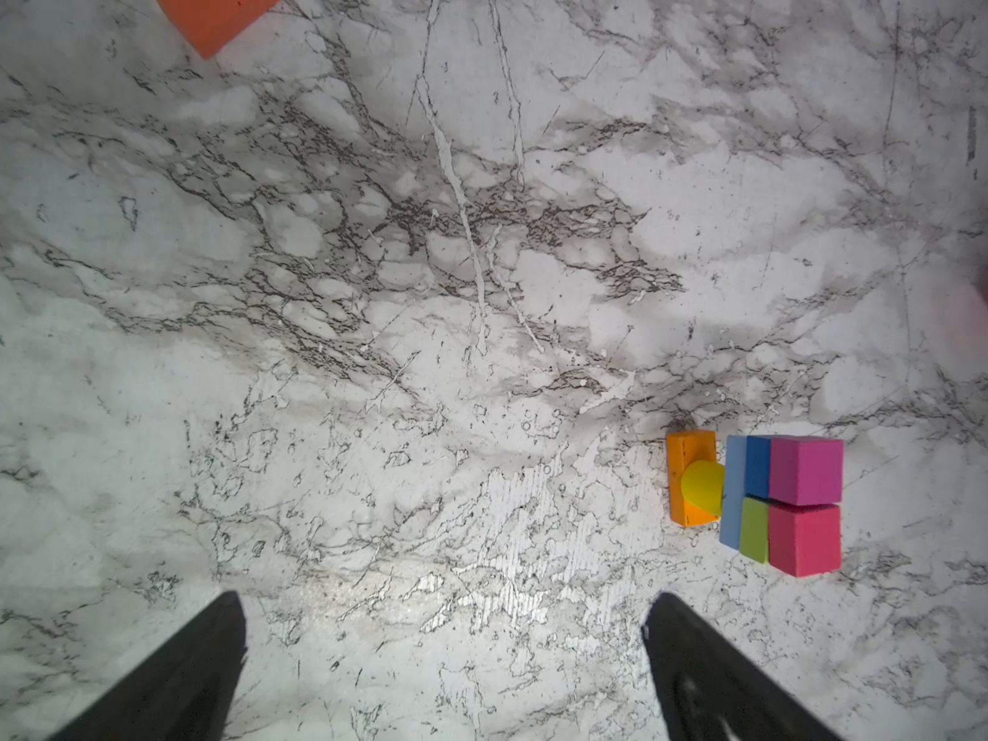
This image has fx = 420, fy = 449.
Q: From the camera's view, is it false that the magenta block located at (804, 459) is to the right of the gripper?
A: No.
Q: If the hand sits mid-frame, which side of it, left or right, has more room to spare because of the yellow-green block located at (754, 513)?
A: Left.
